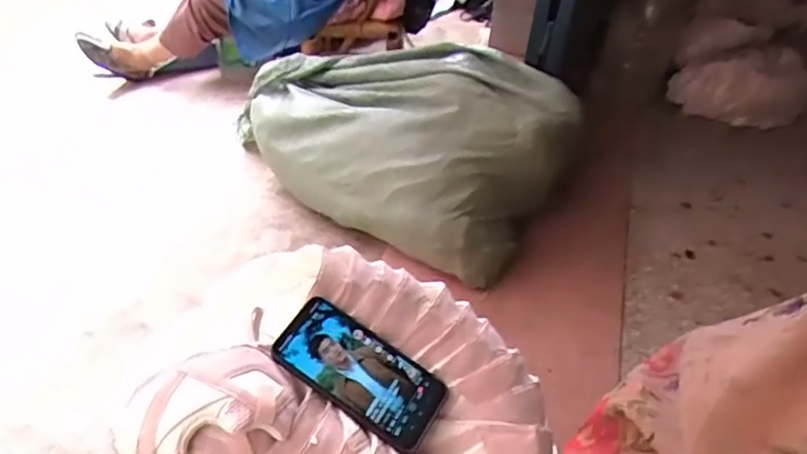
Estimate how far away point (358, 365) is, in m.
0.571
